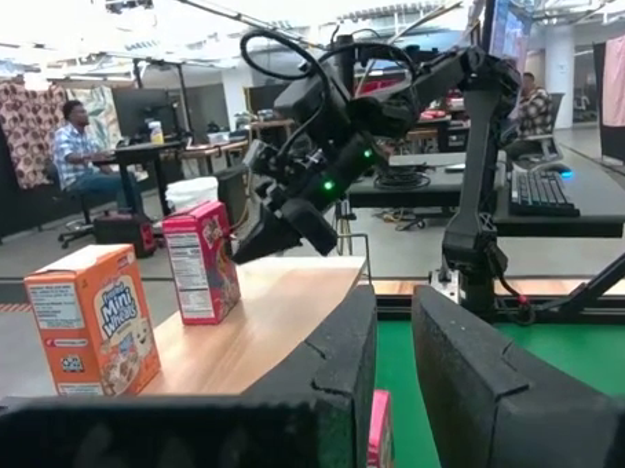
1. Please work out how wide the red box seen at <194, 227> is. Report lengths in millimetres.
Best guess: 66 millimetres.
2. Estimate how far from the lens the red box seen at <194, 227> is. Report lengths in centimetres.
The depth is 45.6 centimetres.
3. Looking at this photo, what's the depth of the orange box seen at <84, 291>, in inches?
Its depth is about 12.6 inches.
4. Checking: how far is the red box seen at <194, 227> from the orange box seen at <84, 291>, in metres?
Roughly 0.146 metres in a straight line.
